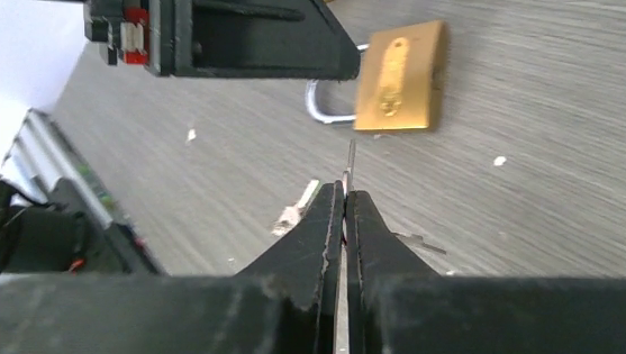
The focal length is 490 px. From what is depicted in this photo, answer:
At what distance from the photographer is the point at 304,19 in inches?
7.19

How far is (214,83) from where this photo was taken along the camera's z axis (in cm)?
43.0

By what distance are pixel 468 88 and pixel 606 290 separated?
24.6cm

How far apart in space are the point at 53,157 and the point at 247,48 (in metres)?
0.522

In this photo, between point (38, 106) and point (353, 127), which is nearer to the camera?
point (353, 127)

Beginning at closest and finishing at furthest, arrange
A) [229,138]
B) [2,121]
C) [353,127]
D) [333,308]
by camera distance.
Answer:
[333,308] → [353,127] → [229,138] → [2,121]

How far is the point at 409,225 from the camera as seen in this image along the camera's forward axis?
0.878 feet

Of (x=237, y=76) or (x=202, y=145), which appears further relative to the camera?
(x=202, y=145)

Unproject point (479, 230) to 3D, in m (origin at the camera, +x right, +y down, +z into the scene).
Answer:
(0.084, 0.027, 0.240)

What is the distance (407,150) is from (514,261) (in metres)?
0.088

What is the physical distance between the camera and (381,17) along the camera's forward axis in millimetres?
319

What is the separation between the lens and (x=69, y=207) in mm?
529

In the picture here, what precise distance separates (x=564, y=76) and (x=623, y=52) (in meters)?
0.028

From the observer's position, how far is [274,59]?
0.599 ft

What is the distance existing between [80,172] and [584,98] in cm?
51.3

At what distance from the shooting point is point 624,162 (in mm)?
202

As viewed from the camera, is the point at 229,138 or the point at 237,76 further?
the point at 229,138

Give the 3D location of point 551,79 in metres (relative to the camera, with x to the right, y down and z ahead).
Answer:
(0.120, -0.049, 0.232)

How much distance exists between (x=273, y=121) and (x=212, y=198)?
3.14 inches

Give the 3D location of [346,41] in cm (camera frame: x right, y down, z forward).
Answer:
(1.4, -5.5, 19.3)

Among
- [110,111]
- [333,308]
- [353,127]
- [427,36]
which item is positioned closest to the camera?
[333,308]

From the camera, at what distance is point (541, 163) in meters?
0.227

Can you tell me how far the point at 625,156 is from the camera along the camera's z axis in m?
0.203
